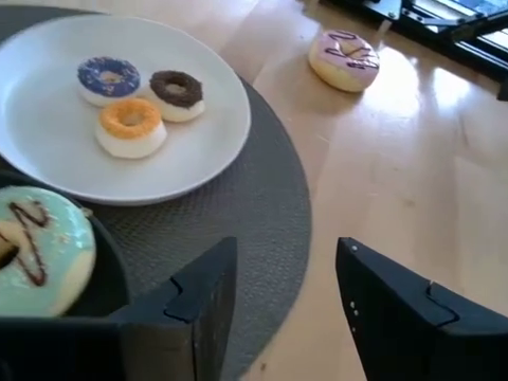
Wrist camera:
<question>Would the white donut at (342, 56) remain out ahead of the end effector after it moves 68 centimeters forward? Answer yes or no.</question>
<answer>no</answer>
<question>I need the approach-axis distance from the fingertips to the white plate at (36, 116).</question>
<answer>15.7 centimeters.</answer>
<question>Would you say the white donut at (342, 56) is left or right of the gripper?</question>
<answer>Going by the photo, right.</answer>
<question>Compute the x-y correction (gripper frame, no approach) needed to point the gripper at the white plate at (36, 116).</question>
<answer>Move the gripper 16.6 centimeters left and 2.3 centimeters up.</answer>
